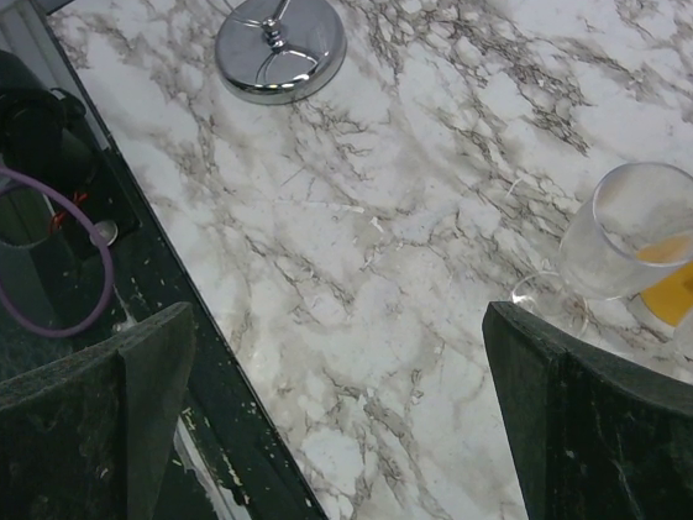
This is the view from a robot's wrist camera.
What's the camera depth reading for the surface at (35, 52)?
1. 0.291 m
2. 0.595 m
2
What's the camera depth reading for the surface at (179, 335)?
1. 0.137 m
2. 0.089 m
1
What's the camera depth reading for the surface at (692, 183)?
1. 0.217 m
2. 0.103 m
1
What's the camera depth reading for the surface at (169, 262)?
1. 0.481 m
2. 0.941 m
1
What's the camera depth reading for the surface at (78, 166)?
1. 0.269 m
2. 0.886 m
3. 0.489 m
3
